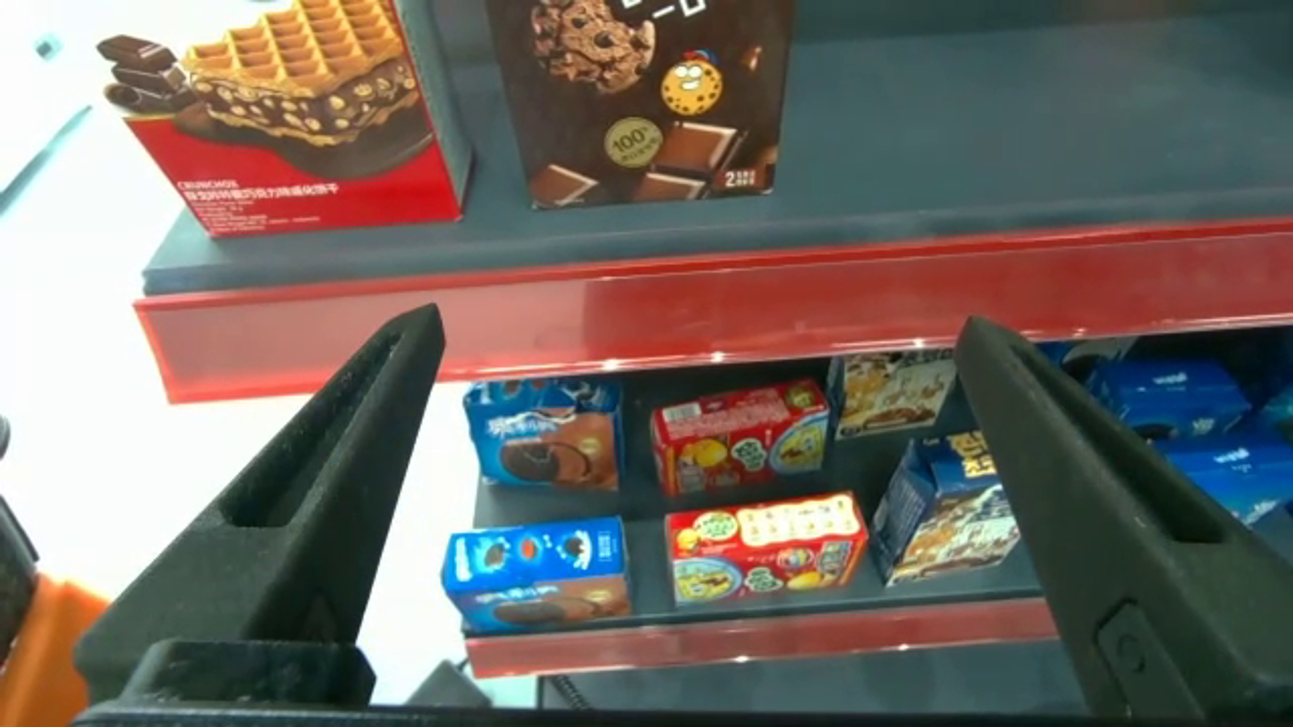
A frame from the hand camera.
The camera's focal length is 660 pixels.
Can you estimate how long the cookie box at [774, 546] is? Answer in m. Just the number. 0.137
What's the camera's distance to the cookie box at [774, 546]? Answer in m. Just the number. 0.455
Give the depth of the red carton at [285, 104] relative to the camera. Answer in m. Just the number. 0.185
